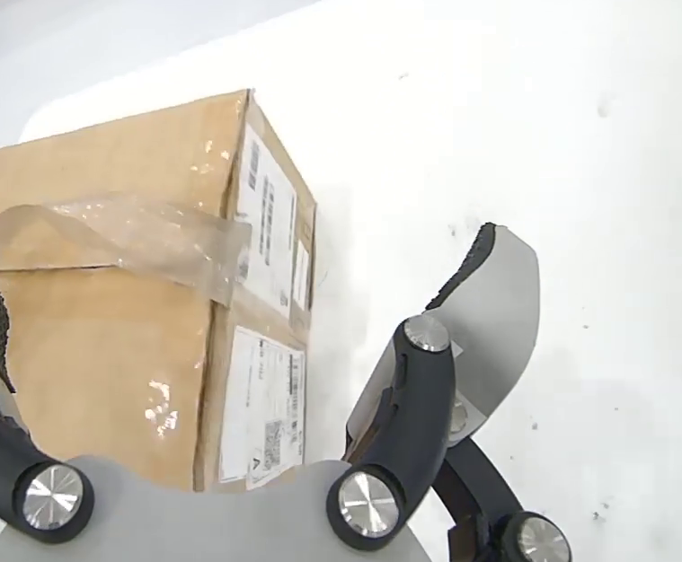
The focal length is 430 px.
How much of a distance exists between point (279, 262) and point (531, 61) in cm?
28.4

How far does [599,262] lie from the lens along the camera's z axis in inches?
12.98

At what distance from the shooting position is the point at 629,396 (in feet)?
1.002

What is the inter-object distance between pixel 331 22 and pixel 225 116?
0.949 feet

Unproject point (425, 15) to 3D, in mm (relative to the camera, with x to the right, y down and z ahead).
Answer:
(89, -265, 429)

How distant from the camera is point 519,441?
31.3cm

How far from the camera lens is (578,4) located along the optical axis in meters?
0.386

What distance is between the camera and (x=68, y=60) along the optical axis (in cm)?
178.3

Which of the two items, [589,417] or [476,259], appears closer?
[476,259]

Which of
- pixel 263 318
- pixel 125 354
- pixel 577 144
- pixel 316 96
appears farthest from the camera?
pixel 316 96

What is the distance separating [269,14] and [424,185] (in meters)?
1.436

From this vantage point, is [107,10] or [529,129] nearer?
[529,129]

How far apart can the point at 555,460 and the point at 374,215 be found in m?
0.204

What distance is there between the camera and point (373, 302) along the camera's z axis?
0.363 meters

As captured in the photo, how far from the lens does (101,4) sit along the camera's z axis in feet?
6.136

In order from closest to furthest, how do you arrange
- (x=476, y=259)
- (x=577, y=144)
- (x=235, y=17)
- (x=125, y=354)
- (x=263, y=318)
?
(x=476, y=259) → (x=125, y=354) → (x=263, y=318) → (x=577, y=144) → (x=235, y=17)

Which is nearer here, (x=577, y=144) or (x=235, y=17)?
(x=577, y=144)

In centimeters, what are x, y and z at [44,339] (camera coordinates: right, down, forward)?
(-17.6, 4.0, 23.6)

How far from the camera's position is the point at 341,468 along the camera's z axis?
0.233 ft

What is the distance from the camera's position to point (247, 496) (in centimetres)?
6.4

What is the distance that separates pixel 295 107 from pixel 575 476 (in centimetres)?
37.3

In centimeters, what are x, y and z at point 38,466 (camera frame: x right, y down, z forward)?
(-4.5, 2.9, 6.0)

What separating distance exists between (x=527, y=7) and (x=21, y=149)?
46.8 cm
